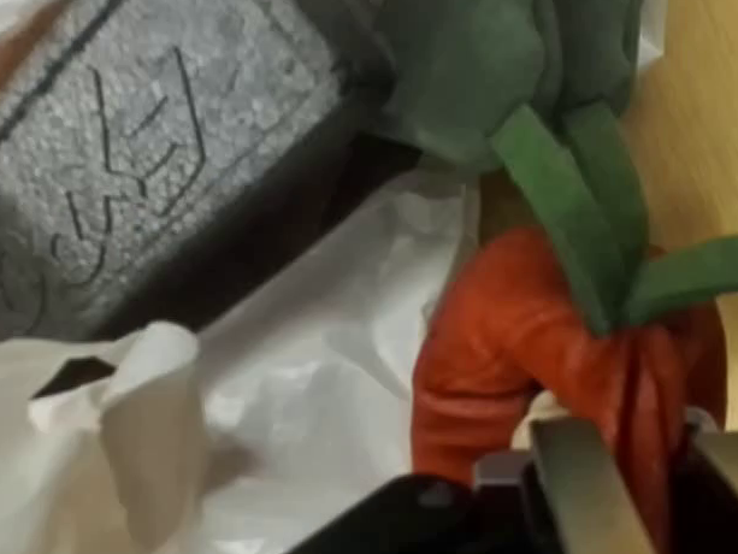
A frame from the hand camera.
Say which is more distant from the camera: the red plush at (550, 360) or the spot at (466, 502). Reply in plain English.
The red plush at (550, 360) sits farther back.

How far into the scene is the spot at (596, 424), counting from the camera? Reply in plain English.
Depth: 0.133 m.

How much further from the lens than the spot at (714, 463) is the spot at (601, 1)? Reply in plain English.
0.059 m behind.

